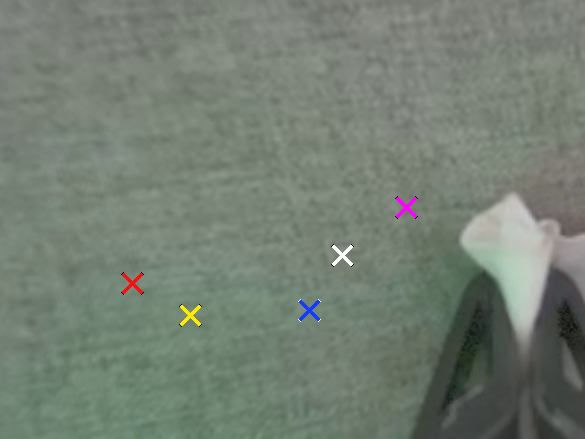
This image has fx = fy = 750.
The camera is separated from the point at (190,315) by 4 in.
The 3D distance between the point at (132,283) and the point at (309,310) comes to 1 in.
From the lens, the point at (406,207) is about 4 in away.
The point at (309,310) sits 4 in from the camera.
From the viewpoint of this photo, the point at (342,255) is 4 in away.
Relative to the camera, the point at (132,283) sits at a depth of 4 in.
